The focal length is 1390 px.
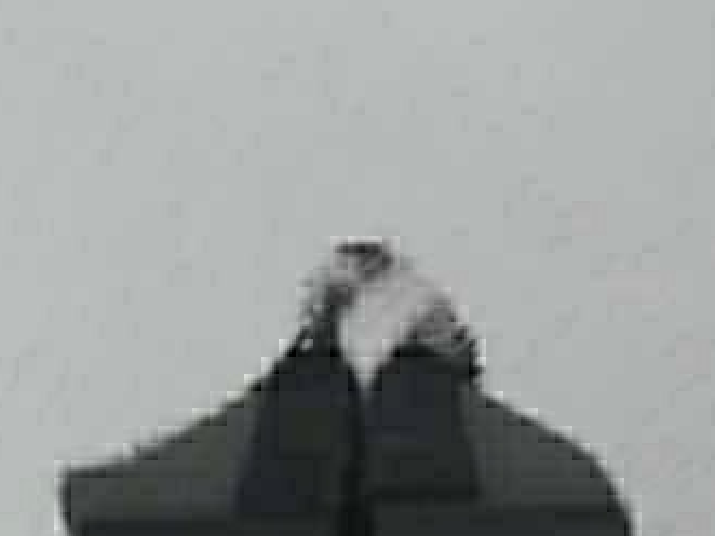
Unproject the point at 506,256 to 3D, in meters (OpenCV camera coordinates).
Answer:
(0.042, -0.003, 0.396)

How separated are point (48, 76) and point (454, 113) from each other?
15.5 centimetres

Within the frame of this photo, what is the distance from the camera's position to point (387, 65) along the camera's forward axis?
472 millimetres

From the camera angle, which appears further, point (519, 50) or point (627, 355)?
point (519, 50)

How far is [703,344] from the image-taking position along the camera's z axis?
1.175 feet

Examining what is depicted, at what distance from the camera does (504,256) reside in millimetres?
396

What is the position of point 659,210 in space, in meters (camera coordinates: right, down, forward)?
(0.087, -0.017, 0.398)

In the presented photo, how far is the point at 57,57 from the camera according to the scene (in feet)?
1.688

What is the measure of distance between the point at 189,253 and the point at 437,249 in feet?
0.250

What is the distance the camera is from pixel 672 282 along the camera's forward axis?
0.376 m

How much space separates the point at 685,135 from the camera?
420 mm

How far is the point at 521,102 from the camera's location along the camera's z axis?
0.446 meters

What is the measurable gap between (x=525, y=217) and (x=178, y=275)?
10.4 centimetres

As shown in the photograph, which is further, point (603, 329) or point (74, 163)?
point (74, 163)

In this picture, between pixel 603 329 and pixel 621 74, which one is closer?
pixel 603 329

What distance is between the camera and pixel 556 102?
1.451 feet

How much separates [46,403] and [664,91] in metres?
0.211

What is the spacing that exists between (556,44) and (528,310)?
4.90 inches

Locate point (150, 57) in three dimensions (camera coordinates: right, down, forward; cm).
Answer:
(-7.5, -7.6, 50.4)

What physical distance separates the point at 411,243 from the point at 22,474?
12.6 centimetres

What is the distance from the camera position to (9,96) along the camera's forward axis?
50.1 centimetres
